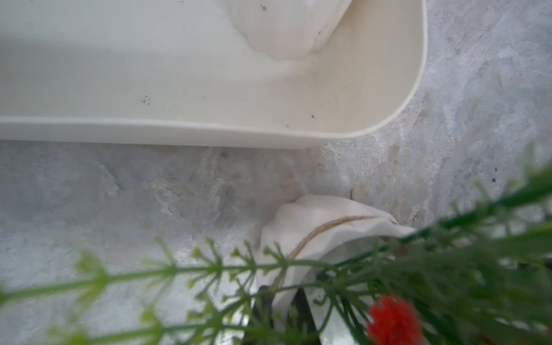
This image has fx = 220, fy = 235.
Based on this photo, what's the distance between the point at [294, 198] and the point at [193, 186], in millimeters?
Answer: ~77 mm
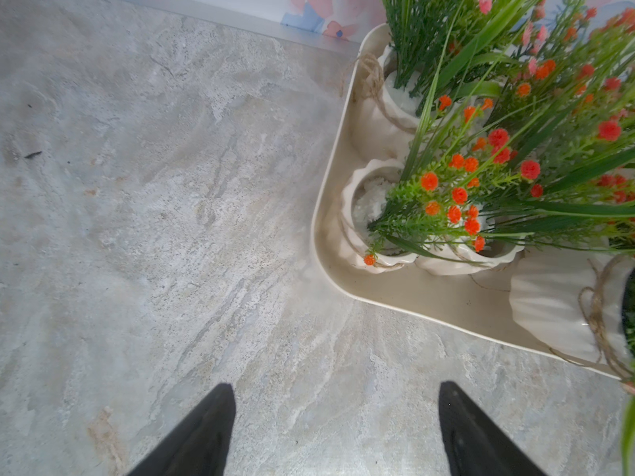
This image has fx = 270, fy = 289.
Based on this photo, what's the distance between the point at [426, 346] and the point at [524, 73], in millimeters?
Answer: ~244 mm
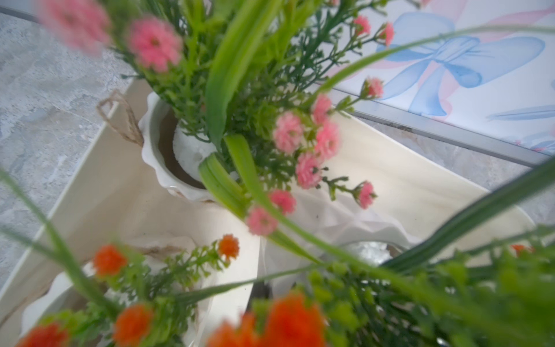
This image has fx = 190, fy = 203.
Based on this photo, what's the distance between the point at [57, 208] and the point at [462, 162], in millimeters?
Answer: ~421 mm
